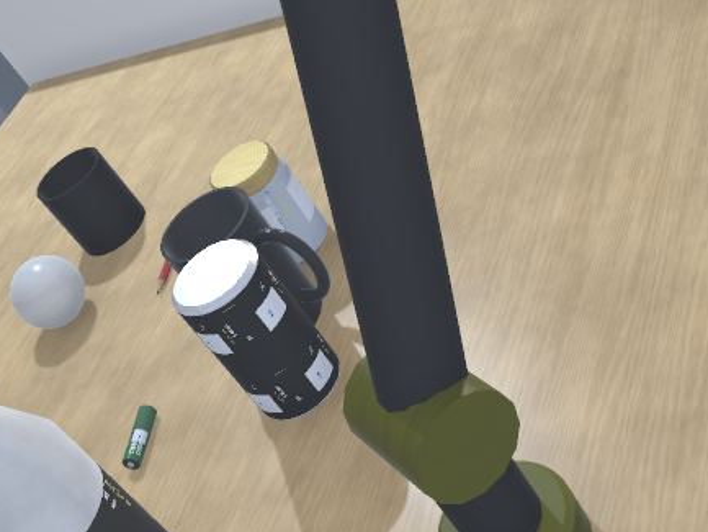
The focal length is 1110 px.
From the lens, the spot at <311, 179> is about 0.976 m away.
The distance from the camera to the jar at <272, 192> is 0.849 m.
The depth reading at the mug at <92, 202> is 1.025 m.
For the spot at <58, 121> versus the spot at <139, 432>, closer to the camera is the spot at <139, 432>.
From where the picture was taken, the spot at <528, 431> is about 0.670 m away.
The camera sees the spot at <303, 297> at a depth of 0.816 m.
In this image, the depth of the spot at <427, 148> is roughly 0.924 m.
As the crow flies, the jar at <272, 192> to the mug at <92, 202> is 0.253 m.
